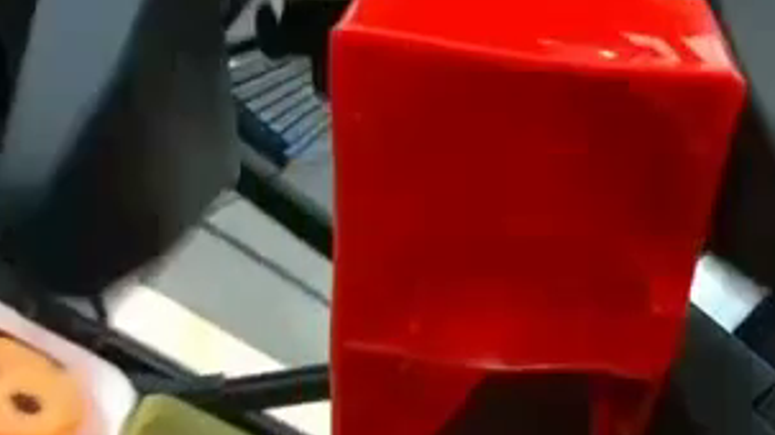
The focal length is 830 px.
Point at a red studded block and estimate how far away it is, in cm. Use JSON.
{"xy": [538, 85], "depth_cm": 6.5}
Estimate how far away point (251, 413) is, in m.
0.605
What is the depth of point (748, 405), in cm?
7.1
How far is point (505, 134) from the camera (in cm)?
6.8
